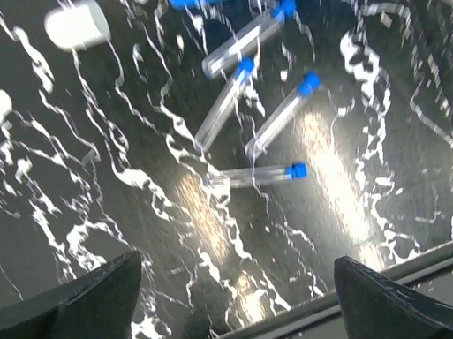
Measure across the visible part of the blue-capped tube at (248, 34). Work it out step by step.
Actual span ~ 1.8 cm
Edge pixels: (243, 28), (257, 46)
Span in the image = sqrt((257 - 243)**2 + (46 - 28)**2) = 23 px
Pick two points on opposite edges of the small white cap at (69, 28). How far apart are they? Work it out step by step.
Actual span ~ 4.5 cm
Edge pixels: (49, 35), (104, 17)
Span in the image = sqrt((104 - 49)**2 + (35 - 17)**2) = 58 px
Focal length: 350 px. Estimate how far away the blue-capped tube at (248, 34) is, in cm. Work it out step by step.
Distance from the camera = focal length * actual span / span in the image = 350 * 1.8 / 23 = 27.4 cm
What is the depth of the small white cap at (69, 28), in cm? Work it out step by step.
Distance from the camera = focal length * actual span / span in the image = 350 * 4.5 / 58 = 27.2 cm
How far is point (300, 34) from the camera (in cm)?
27.9
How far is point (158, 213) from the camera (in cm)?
31.6
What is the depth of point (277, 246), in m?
0.318
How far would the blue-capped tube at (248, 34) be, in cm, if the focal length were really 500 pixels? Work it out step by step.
Distance from the camera = focal length * actual span / span in the image = 500 * 1.8 / 23 = 39.1 cm
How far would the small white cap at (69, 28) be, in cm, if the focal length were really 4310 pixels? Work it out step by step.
Distance from the camera = focal length * actual span / span in the image = 4310 * 4.5 / 58 = 334.4 cm
